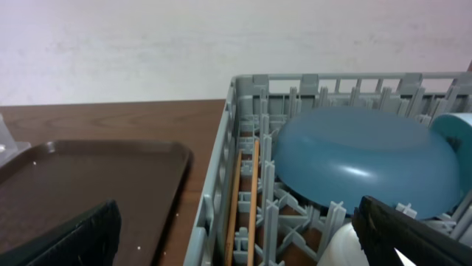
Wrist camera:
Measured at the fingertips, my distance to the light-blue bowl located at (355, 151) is 18.0 cm.
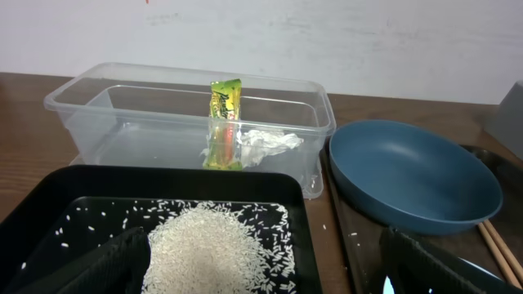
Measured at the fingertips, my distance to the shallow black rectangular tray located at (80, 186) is 29.0 cm.
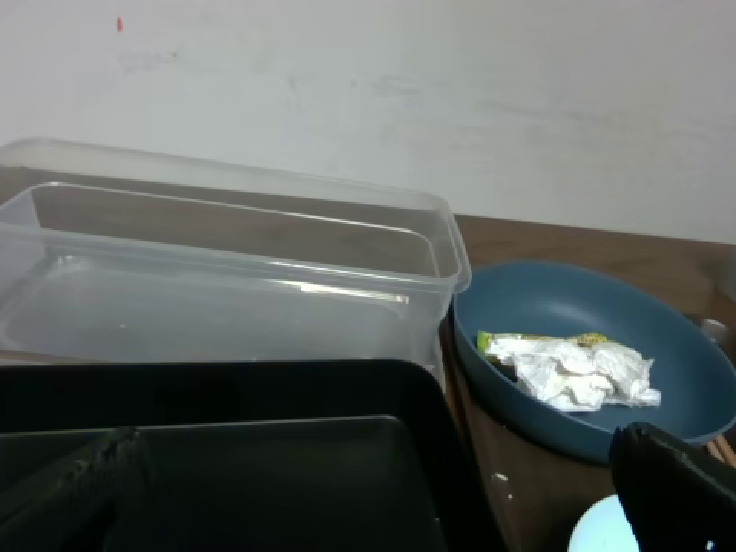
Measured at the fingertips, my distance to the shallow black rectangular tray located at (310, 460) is 20.7 cm.
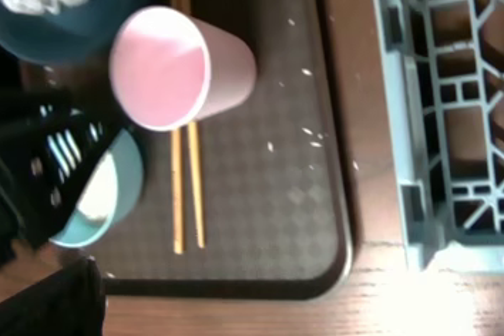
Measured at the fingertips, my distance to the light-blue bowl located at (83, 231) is 37.8 cm.
